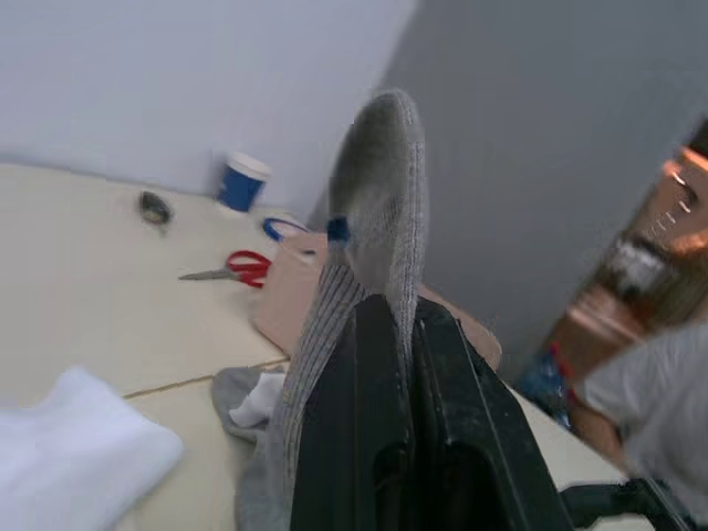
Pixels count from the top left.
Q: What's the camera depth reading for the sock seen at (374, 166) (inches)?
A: approx. 4.7 inches
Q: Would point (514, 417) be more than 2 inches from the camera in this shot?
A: yes
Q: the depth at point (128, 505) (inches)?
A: approx. 8.4 inches
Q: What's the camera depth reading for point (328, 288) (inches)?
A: approx. 5.2 inches
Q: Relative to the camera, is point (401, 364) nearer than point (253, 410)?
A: yes
